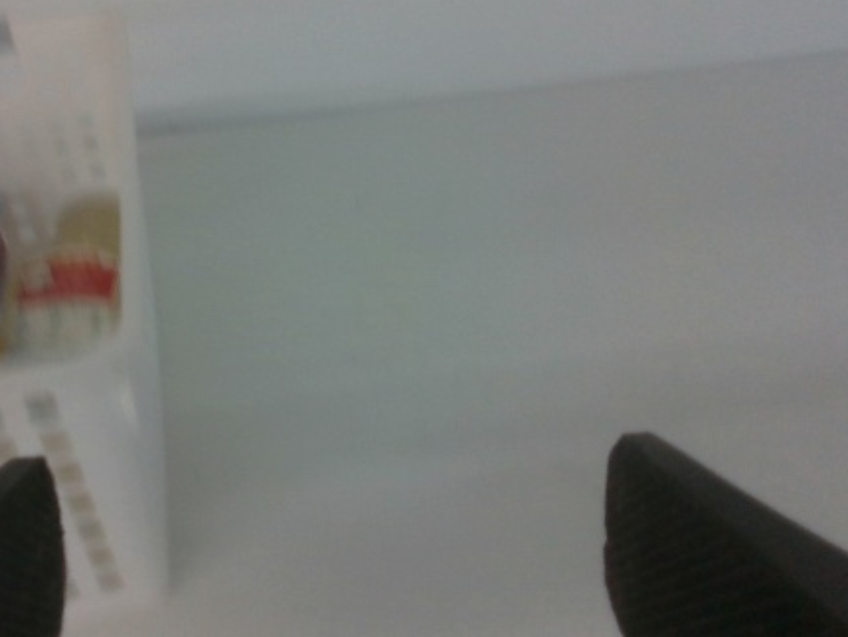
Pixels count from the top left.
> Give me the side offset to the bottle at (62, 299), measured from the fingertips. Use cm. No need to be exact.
About 12 cm to the left.
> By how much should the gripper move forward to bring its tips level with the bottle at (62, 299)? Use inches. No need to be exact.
About 11 in.
